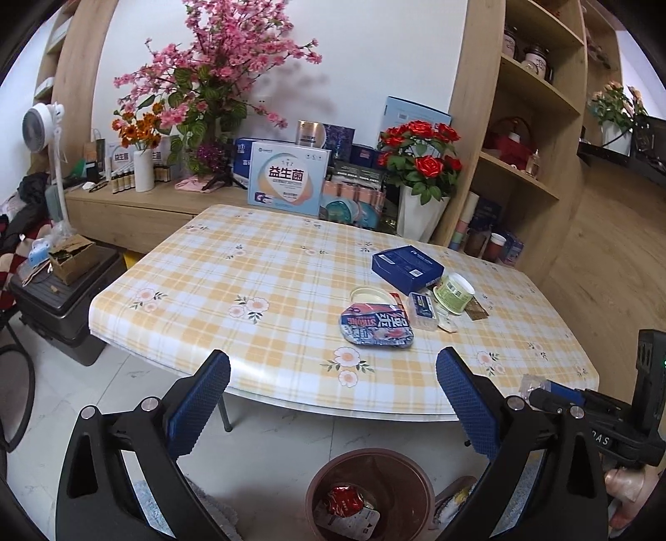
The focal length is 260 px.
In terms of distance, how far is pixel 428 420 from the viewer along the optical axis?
31.6 centimetres

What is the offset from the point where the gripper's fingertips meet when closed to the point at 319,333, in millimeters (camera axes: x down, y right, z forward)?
(55, -18, 265)

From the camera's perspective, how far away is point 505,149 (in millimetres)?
759

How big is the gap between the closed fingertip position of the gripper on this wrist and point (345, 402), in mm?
228

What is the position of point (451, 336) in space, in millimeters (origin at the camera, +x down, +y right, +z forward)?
(115, 230, 441)

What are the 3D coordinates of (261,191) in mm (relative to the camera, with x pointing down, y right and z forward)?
(-309, -252, 868)

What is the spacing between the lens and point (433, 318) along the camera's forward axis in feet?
1.430

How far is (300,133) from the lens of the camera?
845 mm

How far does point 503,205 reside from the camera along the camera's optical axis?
1.006m

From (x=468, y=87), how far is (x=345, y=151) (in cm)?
56.1

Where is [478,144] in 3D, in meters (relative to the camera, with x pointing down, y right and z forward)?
(-0.407, 0.454, 0.618)

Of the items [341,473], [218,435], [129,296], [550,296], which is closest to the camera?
[129,296]

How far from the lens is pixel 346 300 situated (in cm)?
48.1

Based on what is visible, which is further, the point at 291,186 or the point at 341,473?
the point at 291,186

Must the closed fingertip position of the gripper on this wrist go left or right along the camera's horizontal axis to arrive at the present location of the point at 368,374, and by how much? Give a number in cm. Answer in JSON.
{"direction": "right", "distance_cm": 5.3}

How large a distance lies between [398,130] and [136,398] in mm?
1247

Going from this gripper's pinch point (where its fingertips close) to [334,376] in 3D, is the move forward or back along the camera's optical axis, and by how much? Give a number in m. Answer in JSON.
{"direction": "forward", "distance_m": 0.202}

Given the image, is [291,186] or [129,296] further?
[291,186]

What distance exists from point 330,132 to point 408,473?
1.064 m

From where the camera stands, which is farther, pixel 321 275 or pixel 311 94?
pixel 311 94

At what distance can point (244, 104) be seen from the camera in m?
0.855

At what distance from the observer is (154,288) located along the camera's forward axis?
1.294 ft

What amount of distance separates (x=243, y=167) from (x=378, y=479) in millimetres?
1224

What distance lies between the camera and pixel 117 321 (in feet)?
1.030

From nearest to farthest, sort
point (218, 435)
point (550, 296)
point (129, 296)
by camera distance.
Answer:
1. point (129, 296)
2. point (218, 435)
3. point (550, 296)

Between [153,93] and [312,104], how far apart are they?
26.68 inches

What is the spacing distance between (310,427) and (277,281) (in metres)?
0.518
